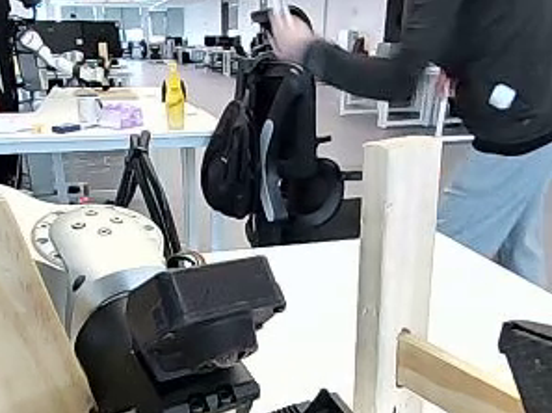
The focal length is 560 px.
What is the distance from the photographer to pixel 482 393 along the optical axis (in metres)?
0.232

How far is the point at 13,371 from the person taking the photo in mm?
185

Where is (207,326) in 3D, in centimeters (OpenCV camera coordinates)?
(-1.8, 3.2, 14.9)

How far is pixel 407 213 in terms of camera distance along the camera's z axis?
0.856 feet

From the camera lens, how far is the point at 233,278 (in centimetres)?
15.5

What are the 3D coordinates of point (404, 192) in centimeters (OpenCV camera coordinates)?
(5.5, -0.5, 25.8)

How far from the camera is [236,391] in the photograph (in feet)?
0.564

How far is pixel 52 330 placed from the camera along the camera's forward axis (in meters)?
0.201

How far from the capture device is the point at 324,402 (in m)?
0.196

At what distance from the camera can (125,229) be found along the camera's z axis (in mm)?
242

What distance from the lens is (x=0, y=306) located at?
195mm

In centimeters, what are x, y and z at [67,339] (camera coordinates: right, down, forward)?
(-8.4, 5.3, 21.6)
